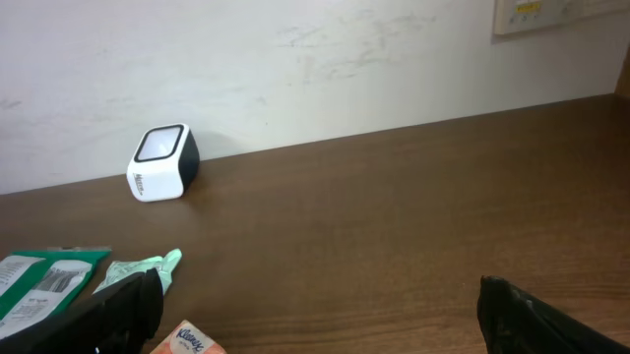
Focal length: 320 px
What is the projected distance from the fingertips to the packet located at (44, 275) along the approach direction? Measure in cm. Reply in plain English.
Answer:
The packet located at (44, 275) lies ahead of the gripper tips, along the gripper axis, by 21.3 centimeters.
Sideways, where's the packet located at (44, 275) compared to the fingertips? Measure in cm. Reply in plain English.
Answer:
In the left-right direction, the packet located at (44, 275) is displaced from the claw by 31.3 centimeters left.
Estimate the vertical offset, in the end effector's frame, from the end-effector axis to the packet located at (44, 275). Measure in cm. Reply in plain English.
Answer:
In the end effector's frame, the vertical correction needed to align with the packet located at (44, 275) is 18.8 centimeters down.
